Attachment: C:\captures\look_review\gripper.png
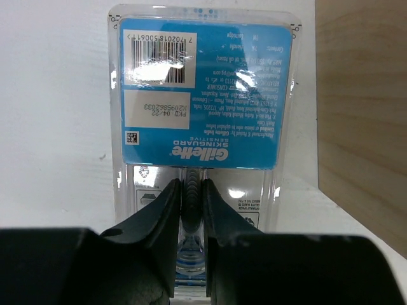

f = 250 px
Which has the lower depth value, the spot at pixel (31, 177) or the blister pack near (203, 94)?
The blister pack near (203, 94)
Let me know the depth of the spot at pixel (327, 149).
14.7cm
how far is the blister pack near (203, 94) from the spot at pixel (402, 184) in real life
9.0cm
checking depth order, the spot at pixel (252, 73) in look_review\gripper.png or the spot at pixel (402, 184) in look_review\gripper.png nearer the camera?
The spot at pixel (402, 184) in look_review\gripper.png
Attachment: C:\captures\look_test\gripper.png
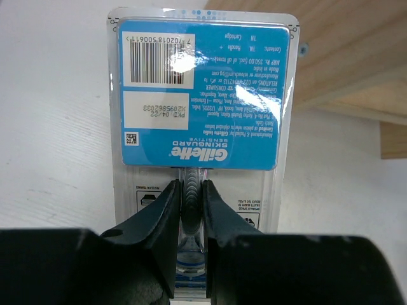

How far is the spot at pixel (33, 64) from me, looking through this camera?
29.1cm
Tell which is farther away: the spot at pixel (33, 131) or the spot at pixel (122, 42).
The spot at pixel (33, 131)
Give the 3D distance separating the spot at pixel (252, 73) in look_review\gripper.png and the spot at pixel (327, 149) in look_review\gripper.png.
6.8cm
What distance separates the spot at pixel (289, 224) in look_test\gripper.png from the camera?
40.0cm
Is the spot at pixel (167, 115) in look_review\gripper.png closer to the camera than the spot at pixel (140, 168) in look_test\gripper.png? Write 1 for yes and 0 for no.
1
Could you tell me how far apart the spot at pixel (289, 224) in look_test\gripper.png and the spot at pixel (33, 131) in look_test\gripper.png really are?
37.9cm
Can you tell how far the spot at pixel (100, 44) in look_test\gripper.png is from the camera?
32.0cm
